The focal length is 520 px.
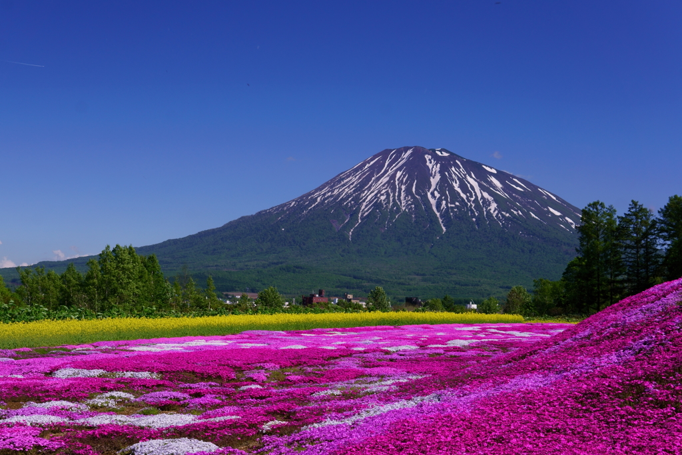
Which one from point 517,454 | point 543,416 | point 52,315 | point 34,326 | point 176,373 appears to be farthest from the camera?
point 52,315

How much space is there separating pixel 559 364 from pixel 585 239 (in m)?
58.5

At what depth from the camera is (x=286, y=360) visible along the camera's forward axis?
18.8 metres

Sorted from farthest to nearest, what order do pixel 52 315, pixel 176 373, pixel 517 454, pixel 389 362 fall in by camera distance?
pixel 52 315 → pixel 389 362 → pixel 176 373 → pixel 517 454

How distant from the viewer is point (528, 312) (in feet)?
249

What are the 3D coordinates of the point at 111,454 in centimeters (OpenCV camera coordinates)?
(-354, 350, 806)

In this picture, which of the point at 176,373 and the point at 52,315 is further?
the point at 52,315

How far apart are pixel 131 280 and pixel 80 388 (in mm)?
61503

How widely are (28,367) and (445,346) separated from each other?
1604cm

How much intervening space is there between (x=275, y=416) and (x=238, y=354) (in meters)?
9.37

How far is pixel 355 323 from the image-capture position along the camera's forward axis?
1630 inches

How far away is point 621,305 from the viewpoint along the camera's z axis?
1509 centimetres

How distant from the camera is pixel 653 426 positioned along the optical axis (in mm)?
6863

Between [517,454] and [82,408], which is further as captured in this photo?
[82,408]

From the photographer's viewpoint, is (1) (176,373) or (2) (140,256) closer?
(1) (176,373)

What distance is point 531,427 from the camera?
7.33m

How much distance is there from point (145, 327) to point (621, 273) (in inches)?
2168

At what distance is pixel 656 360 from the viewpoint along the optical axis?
909 cm

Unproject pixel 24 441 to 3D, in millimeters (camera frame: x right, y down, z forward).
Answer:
(-4860, 3281, 8023)

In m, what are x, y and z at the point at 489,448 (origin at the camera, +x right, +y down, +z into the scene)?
(1.90, 2.82, 6.67)

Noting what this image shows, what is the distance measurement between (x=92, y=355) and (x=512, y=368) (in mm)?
14258

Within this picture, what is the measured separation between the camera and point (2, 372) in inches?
561

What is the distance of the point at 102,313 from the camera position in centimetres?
3672
